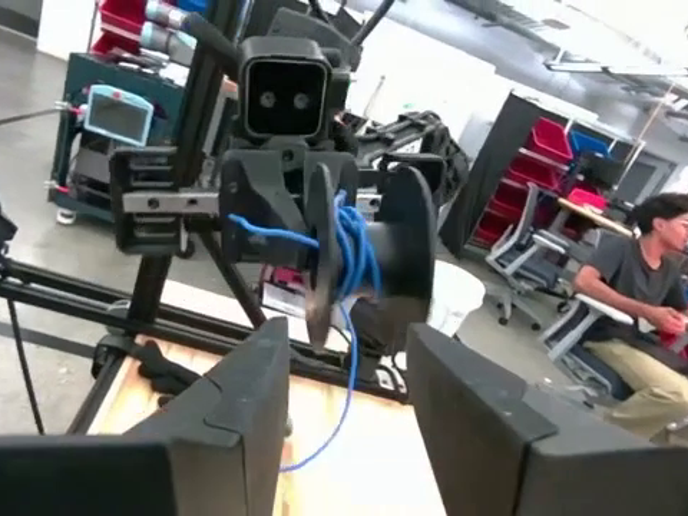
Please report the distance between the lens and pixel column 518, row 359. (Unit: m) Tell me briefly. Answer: It's roughly 3.15 m from the lens.
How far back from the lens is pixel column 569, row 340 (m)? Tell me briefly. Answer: It's 2.27 m away.
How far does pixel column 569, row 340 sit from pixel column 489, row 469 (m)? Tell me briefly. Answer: They're about 2.46 m apart.
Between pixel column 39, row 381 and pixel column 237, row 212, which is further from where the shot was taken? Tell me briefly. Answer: That would be pixel column 39, row 381.
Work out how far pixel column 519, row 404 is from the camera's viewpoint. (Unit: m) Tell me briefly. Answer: About 0.07 m.
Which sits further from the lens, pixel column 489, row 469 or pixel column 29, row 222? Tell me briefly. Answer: Farther: pixel column 29, row 222
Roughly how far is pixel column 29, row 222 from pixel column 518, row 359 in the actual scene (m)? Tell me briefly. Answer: They're about 3.02 m apart.
